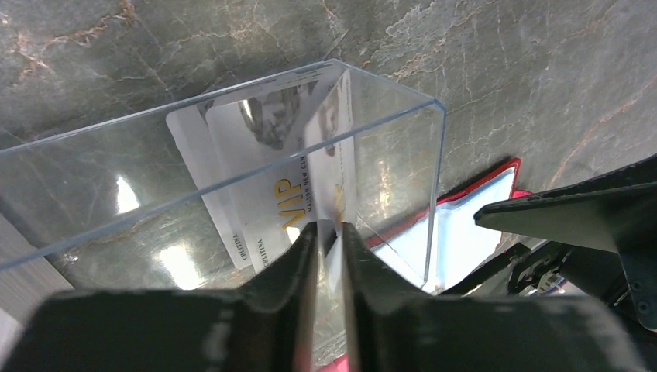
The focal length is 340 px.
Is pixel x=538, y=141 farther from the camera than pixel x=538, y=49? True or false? true
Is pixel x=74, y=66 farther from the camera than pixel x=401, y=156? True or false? false
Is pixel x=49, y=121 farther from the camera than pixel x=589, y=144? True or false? false
